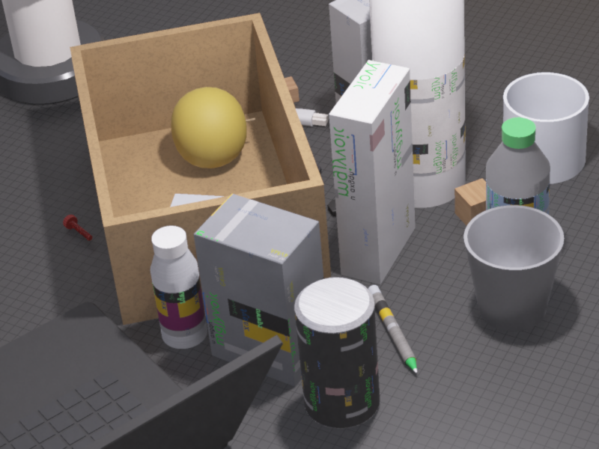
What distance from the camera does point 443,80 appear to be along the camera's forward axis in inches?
58.57

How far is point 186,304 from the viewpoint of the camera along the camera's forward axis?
1.418m

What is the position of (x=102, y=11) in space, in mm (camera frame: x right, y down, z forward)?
(-237, -256, 1906)

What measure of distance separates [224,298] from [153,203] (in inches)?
10.29

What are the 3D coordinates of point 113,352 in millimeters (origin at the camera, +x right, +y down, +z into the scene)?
(-168, 116, 1437)

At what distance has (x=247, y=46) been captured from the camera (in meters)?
1.665

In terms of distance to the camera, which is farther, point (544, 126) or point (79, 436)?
point (544, 126)

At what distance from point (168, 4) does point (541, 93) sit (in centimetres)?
51.2

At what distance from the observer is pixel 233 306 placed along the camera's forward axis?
137.8 centimetres

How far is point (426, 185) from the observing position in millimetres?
1562

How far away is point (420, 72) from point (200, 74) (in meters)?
0.295

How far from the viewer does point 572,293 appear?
1.469 meters

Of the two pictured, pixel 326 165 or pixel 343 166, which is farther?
pixel 326 165

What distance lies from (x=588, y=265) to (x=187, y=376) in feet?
1.288

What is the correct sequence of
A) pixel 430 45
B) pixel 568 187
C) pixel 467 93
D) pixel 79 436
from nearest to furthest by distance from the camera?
pixel 79 436, pixel 430 45, pixel 568 187, pixel 467 93

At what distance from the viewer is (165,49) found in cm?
164.6

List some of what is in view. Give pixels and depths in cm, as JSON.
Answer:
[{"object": "box", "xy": [256, 278], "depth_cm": 133.9}, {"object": "can", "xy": [338, 352], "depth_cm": 129.7}]

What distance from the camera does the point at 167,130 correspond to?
5.598 feet
